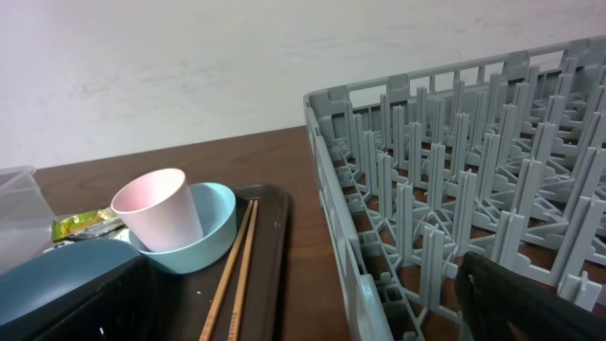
How far does the camera sit from point [450, 142] in m?
0.439m
Ranking point [421, 213] and point [87, 134] by distance from the camera, which comes out farther?
point [87, 134]
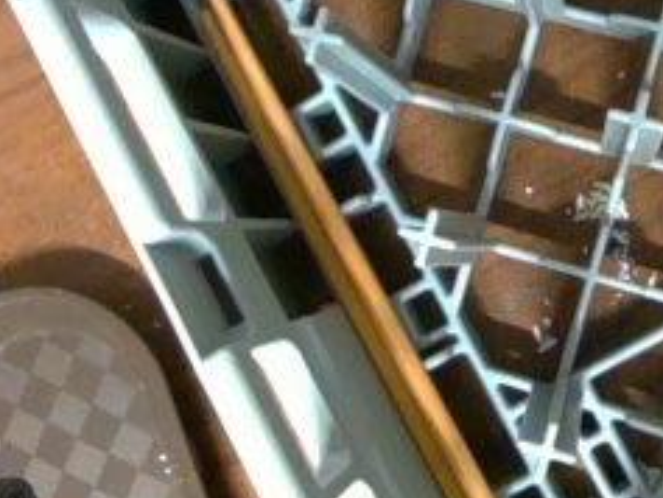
How far does the camera sit from point [48, 1] in m?
0.221m
Ranking point [20, 96] and point [208, 314] by distance from the camera, which comes out farther?
point [20, 96]
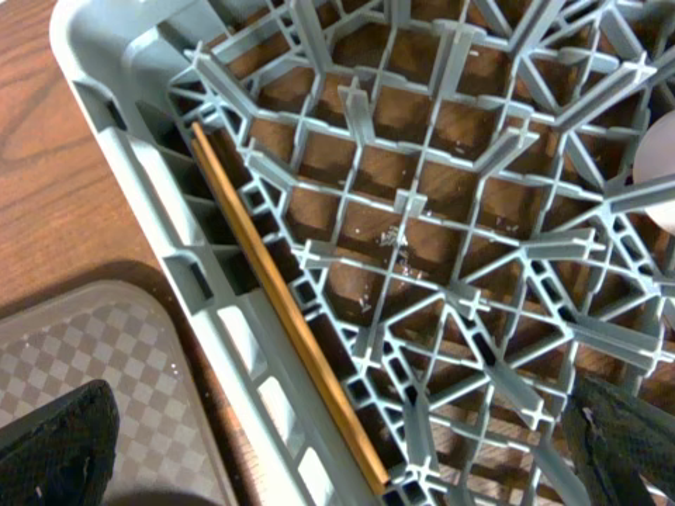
How far does the camera sit from point [186, 335] in m?
0.302m
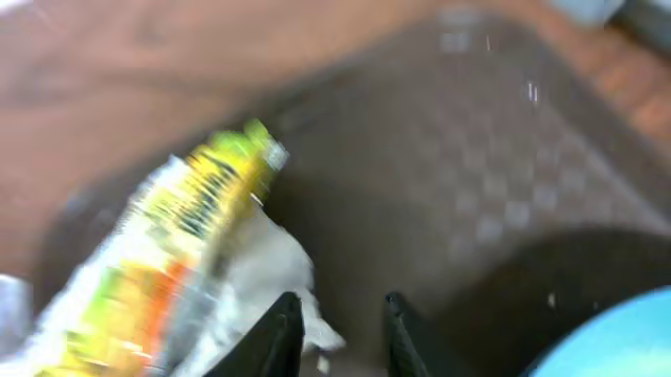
How far does the camera sit from point [88, 249] in m?
0.179m
